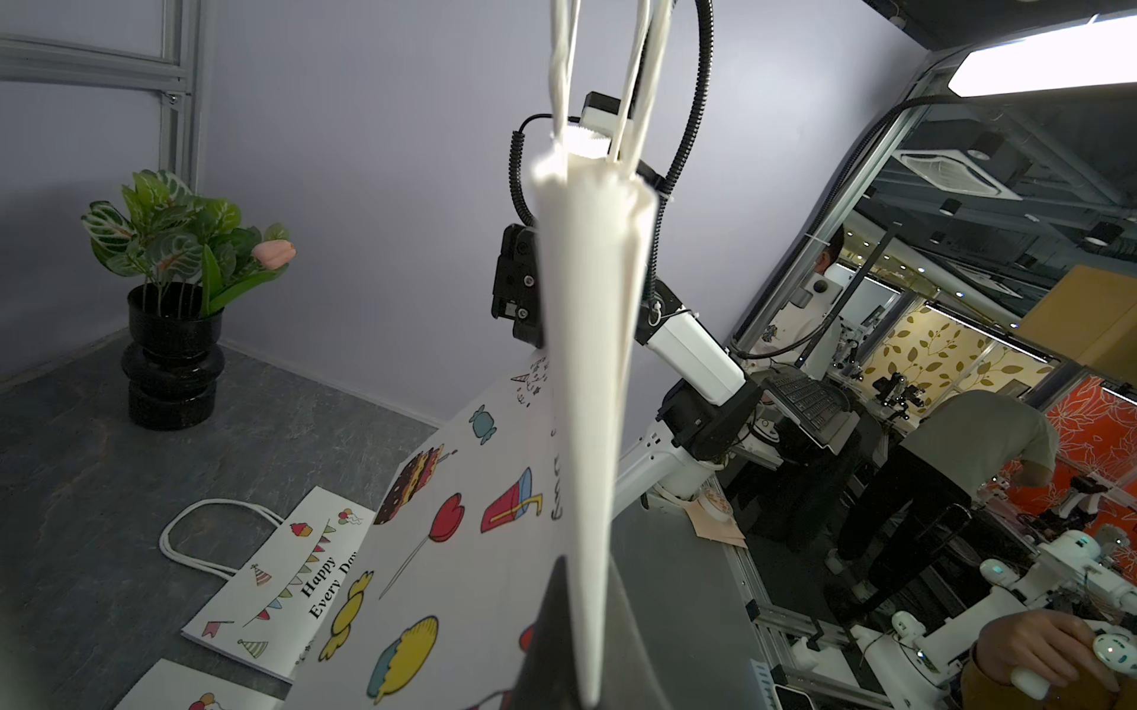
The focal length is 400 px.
> Measure the black vase for me, longest side.
About 19.5 cm.
> Is the black vase or is the bag located at (x=258, y=622) the farther one from the camera?
The black vase.
